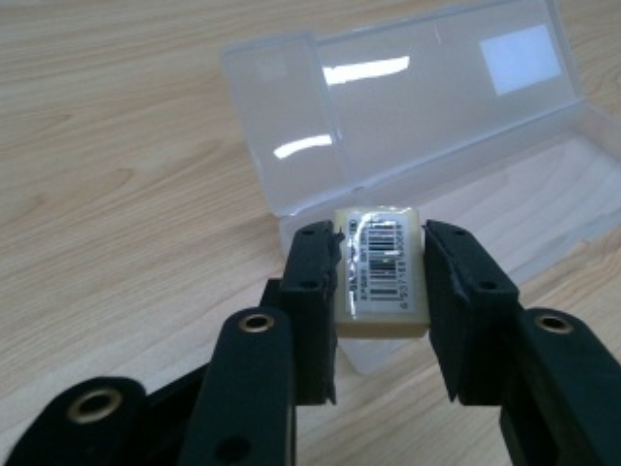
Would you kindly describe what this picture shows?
A black gripper holds a small cream block with a barcode on its wrapper, above an open clear plastic case on a wood-grain surface.
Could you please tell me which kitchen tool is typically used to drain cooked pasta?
A colander
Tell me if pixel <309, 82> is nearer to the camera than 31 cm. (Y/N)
Y
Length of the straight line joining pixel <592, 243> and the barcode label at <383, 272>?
16.5 cm
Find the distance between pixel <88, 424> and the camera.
5.6 cm
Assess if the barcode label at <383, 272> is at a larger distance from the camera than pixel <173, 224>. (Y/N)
N
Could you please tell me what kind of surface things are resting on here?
A light wood-grain surface
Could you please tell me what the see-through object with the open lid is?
A clear plastic case
